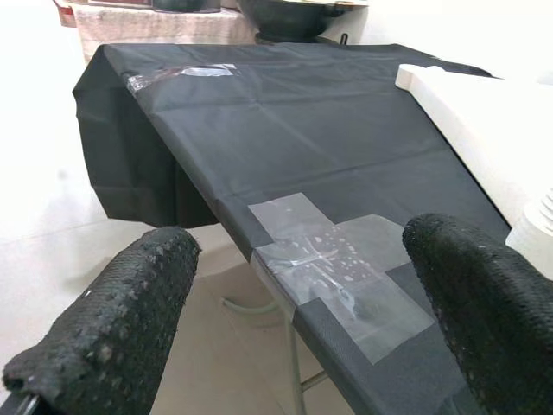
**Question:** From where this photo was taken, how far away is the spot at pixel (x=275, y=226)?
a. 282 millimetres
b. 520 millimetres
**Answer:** a

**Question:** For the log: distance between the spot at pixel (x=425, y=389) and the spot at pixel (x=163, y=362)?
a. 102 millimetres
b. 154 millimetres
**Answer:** b

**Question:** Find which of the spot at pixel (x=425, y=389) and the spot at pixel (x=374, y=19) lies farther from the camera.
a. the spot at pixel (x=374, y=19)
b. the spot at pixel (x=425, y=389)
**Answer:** a

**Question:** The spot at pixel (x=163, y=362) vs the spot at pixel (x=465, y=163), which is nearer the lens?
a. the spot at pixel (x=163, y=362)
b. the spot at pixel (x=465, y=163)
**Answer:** a

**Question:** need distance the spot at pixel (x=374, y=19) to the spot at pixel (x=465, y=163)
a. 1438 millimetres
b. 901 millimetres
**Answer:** b

